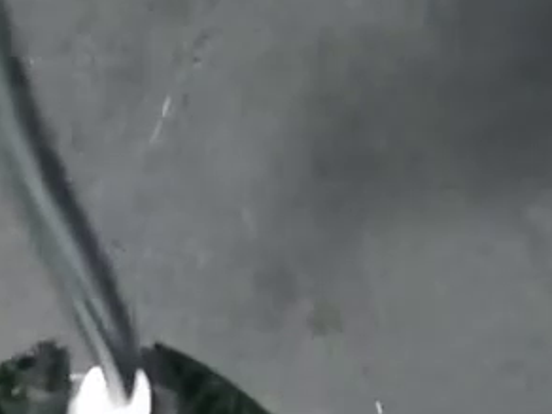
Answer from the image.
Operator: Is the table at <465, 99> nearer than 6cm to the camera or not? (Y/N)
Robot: N
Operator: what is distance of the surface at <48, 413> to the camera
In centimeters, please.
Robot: 11.2cm
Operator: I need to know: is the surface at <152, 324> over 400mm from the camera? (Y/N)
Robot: N
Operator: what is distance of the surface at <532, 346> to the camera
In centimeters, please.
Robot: 17.3cm
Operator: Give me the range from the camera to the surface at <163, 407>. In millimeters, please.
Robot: 120mm
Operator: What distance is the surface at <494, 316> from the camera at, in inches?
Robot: 6.6in
